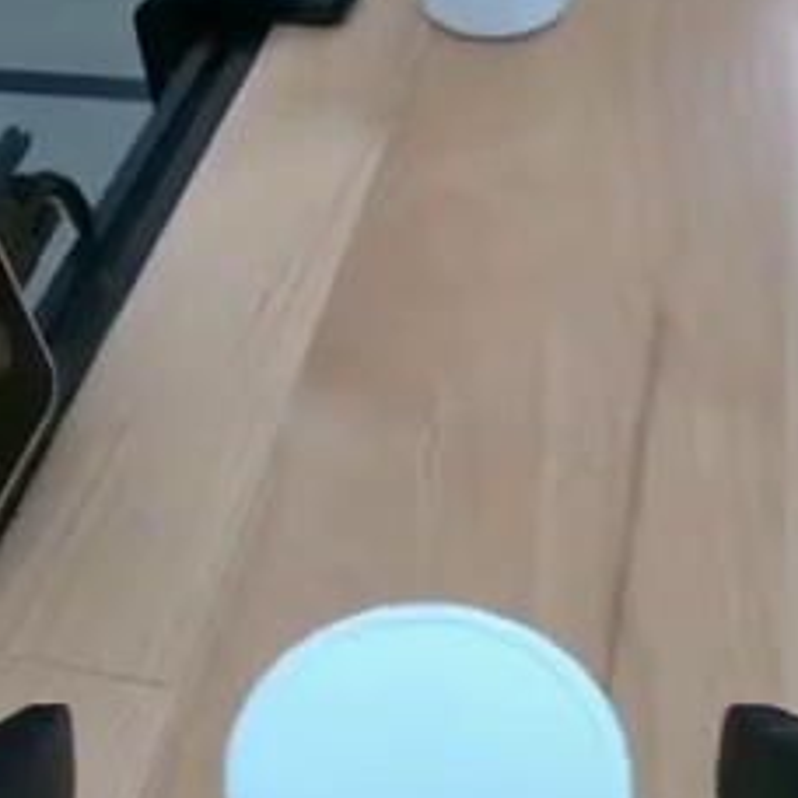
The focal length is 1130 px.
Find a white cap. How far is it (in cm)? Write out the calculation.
Position in the image: (428, 782)
Edge pixels: (225, 789), (631, 789)
Size in the image = 631 - 225 = 406 px
Real size ≈ 3.5 cm
Depth = focal length · real size / size in the image = 1130 · 3.5 / 406 = 9.7 cm
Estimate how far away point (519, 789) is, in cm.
9.7
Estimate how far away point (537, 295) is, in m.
0.239
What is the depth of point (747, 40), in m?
0.291
